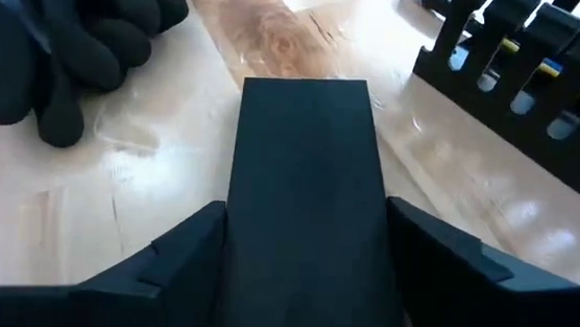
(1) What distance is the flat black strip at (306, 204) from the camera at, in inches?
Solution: 4.0 in.
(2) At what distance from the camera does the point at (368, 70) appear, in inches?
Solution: 6.1 in.
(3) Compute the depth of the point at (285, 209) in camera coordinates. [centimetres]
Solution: 10.1 cm.
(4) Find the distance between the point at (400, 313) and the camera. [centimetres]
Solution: 8.6 cm.
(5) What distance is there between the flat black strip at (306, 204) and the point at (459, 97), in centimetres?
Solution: 8.9 cm.
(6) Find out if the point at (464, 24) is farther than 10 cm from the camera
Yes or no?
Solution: Yes.
